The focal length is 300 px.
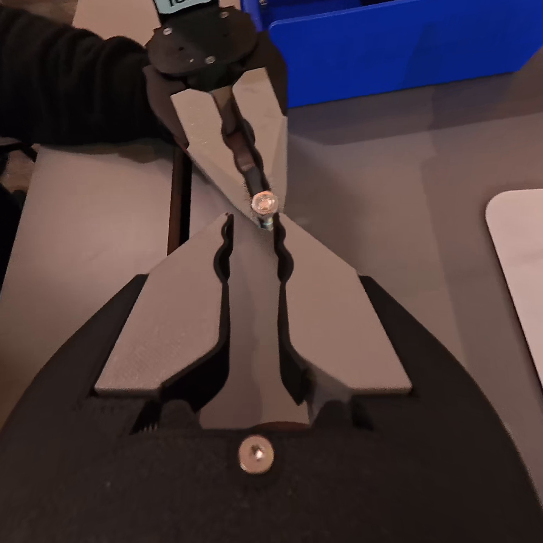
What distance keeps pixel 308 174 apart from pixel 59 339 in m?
0.274

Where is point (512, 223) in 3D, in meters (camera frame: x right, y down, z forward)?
(0.208, -0.044, 0.276)

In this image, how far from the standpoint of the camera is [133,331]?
0.247 ft

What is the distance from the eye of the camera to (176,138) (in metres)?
0.178

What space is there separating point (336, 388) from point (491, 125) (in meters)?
0.362

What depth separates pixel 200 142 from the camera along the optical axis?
0.570 ft

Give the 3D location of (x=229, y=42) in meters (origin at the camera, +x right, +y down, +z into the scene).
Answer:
(-0.029, -0.152, 0.186)

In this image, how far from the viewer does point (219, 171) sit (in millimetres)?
170

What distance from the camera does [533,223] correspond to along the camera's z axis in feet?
0.903

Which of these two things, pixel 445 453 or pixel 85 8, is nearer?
pixel 445 453

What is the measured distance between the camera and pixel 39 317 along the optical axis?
0.872 ft

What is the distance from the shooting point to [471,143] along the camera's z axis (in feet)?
0.996

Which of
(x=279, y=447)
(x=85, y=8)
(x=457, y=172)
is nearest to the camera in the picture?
(x=279, y=447)

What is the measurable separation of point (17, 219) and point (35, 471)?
539mm

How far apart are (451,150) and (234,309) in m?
0.262

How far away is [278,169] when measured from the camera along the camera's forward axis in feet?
0.566

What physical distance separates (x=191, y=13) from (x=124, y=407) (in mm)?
246

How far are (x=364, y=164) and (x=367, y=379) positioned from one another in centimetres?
27.5

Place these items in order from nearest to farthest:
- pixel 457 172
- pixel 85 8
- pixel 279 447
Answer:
pixel 279 447 < pixel 457 172 < pixel 85 8

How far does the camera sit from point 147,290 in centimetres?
8.7

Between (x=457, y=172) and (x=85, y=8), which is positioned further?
(x=85, y=8)

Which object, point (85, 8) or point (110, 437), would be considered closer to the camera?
point (110, 437)

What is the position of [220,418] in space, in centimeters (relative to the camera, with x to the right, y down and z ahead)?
(-4.1, 11.0, 24.2)
